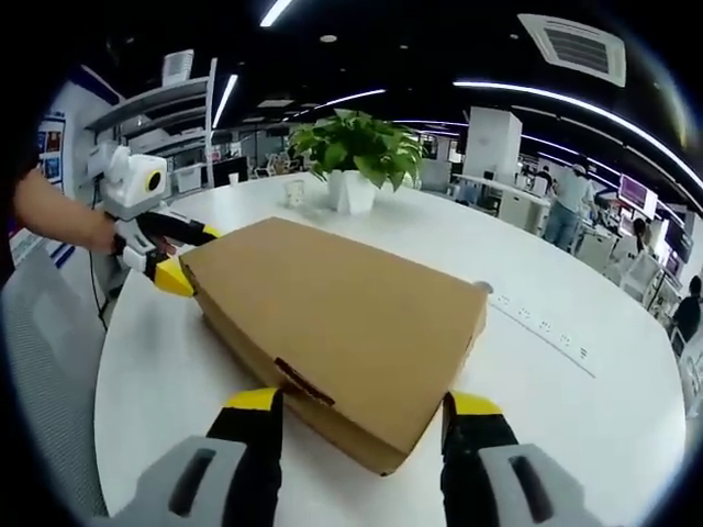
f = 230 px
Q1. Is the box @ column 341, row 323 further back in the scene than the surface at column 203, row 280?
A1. No

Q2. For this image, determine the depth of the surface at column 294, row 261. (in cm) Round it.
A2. 19 centimeters

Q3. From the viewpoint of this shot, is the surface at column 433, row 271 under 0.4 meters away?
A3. Yes

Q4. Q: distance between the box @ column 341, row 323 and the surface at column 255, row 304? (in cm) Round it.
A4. 6 centimeters

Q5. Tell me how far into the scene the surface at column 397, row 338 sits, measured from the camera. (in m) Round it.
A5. 0.12 meters

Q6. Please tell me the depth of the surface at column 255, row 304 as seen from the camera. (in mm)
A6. 145 millimeters

